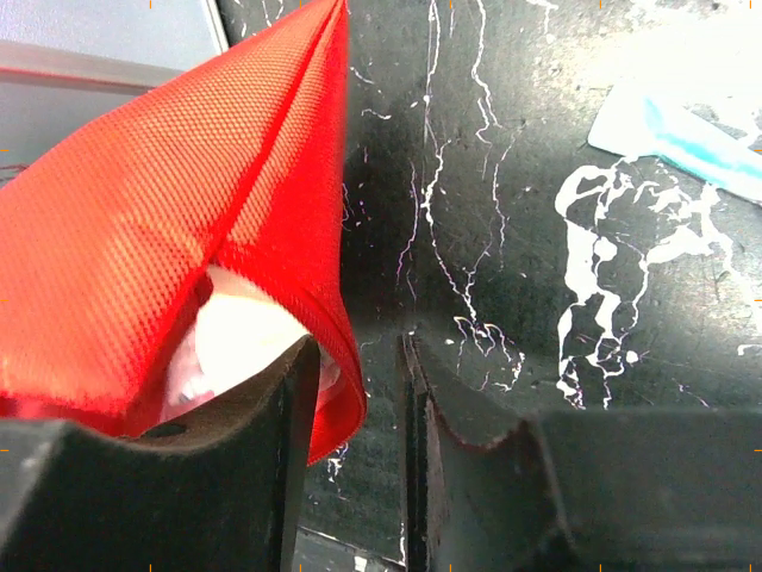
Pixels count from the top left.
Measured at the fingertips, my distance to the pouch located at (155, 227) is 73 millimetres.
